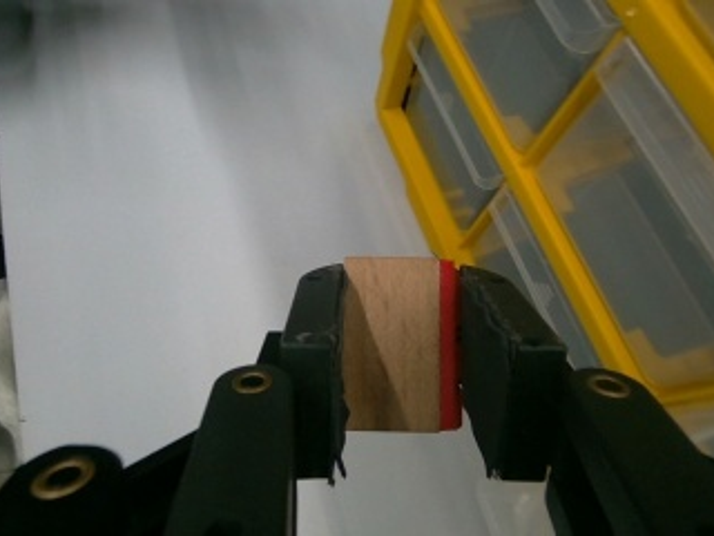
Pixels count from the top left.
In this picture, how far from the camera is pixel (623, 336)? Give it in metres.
0.211m
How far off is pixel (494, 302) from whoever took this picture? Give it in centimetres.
8.2cm
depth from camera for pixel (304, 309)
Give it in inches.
3.2in
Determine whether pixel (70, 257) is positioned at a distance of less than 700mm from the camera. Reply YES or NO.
YES
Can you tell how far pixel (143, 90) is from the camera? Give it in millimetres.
373mm
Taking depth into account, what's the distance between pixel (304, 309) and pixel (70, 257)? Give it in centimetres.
29.7cm
